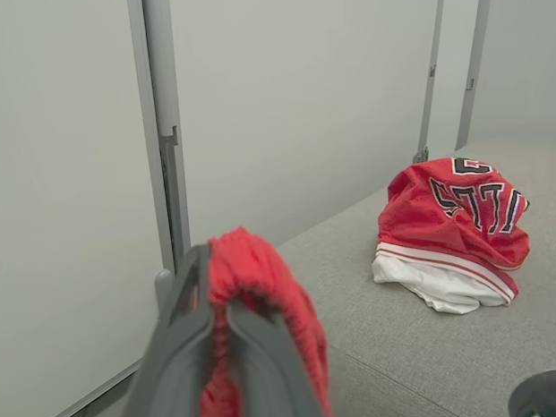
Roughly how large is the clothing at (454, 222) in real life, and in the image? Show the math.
Real span ~ 18.0 cm
Edges: (443, 310), (463, 158)
Span in pixels = sqrt((463 - 443)**2 + (310 - 158)**2) = 153 px
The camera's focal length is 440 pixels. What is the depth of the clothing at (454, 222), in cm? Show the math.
Depth = focal length * real span / span in pixels = 440 * 18.0 / 153 = 51.8 cm
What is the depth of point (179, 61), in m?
0.724
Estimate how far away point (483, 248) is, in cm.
46.7
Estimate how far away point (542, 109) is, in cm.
120.9
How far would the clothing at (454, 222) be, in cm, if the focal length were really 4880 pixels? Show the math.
Depth = focal length * real span / span in pixels = 4880 * 18.0 / 153 = 574.1 cm
